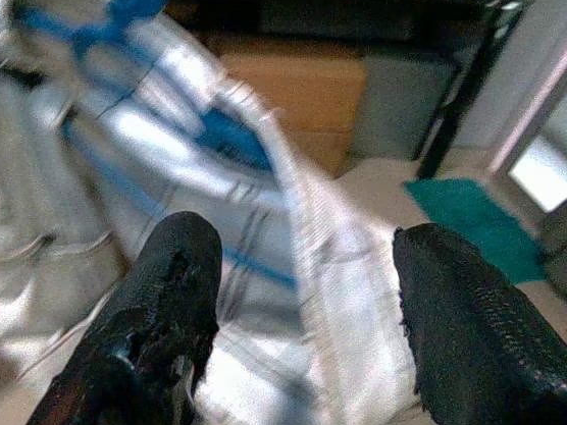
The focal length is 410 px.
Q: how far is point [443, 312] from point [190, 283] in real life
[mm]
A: About 45 millimeters.
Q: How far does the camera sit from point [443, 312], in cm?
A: About 7.3 centimeters.
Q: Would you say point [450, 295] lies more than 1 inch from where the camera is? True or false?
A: True.
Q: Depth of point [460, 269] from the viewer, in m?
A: About 0.075 meters.
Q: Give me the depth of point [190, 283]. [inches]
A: About 2.8 inches.
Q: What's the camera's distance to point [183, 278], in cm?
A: About 7.1 centimeters.
